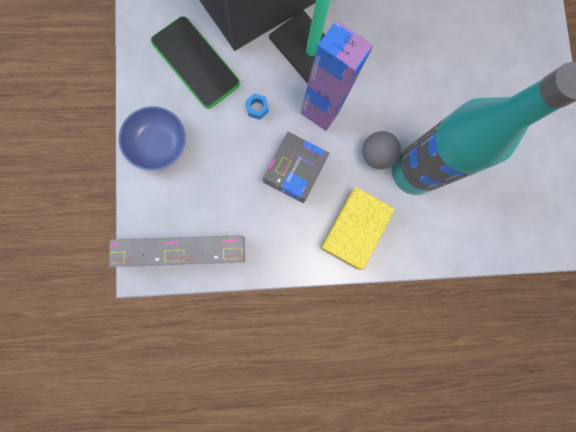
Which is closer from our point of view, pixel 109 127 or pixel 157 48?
pixel 157 48

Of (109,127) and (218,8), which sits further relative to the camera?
(109,127)

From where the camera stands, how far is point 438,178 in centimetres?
47.1

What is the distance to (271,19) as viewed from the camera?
1.863ft

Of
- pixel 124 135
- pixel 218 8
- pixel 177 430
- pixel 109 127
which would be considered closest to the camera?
pixel 124 135

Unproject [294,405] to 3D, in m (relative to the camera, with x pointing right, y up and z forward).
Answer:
(0.025, -0.689, 1.340)

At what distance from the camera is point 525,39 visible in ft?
2.037

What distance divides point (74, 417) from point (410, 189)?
1.399 metres

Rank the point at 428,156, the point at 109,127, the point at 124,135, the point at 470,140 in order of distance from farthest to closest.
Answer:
the point at 109,127
the point at 124,135
the point at 428,156
the point at 470,140

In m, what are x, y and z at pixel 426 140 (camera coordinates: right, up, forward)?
(0.172, 0.093, 0.457)

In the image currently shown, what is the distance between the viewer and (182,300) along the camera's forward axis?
1.356m

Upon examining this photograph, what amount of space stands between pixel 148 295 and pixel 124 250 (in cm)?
7.9

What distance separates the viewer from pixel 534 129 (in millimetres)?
603

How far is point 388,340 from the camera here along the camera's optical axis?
138.8cm

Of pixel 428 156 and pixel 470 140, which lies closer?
pixel 470 140

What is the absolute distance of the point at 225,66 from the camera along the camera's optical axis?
0.573m

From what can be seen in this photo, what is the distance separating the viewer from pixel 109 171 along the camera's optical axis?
1.393 m

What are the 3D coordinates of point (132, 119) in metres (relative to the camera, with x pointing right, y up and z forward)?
(-0.229, 0.142, 0.543)

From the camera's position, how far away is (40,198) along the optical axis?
1365 millimetres

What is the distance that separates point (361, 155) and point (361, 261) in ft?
0.552

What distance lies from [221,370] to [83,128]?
104.5cm

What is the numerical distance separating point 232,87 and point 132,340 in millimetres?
1106

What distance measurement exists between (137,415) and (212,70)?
4.109ft
